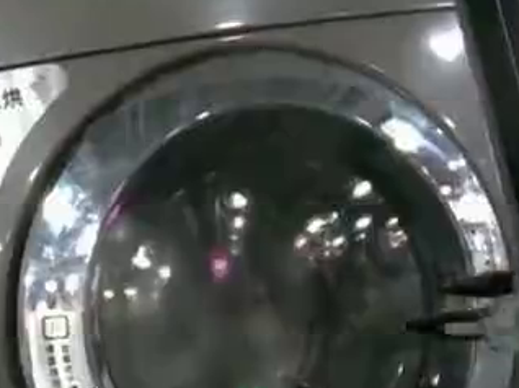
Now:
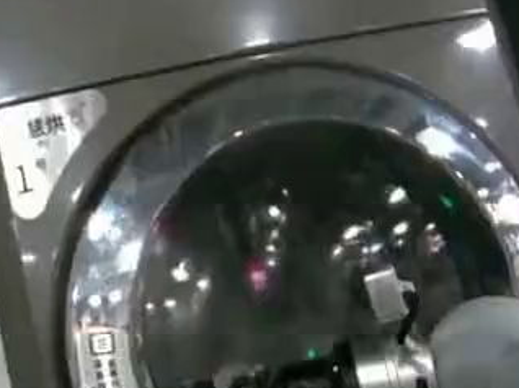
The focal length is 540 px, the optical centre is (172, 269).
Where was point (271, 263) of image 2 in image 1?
[234, 252]
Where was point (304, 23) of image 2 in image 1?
[276, 7]
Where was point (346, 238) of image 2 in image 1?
[310, 230]
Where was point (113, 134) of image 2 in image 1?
[73, 111]
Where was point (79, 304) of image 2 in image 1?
[32, 287]
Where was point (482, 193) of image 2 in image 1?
[445, 190]
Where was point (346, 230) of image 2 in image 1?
[311, 222]
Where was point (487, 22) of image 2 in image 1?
[454, 16]
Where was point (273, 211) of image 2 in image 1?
[237, 198]
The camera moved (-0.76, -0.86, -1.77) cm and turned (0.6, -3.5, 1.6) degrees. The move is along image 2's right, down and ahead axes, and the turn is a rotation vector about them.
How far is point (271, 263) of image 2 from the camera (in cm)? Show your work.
In image 1: (234, 252)
Lens distortion: small
Corrected for the turn = (234, 252) rotated by (-0.6, 3.5, -1.6) degrees = (267, 255)
Parallax in y = 255 - 263 = -8 px, too small to triangulate
Depth ≈ 58.9 cm
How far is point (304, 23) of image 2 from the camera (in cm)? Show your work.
In image 1: (276, 7)
Lens distortion: small
Corrected for the turn = (276, 7) rotated by (-0.6, 3.5, -1.6) degrees = (303, 7)
Parallax in y = 7 - 23 = -16 px
Pixels from centre = 7 - 269 = -262 px
Depth = (focal length * move down - pixels from centre * move ahead) / parallax = (540 * (-0.86) - (-262) * (-1.77)) / (-16) = (-464.4 - 463.74) / (-16) = -928.14 / (-16) = 58.0 cm
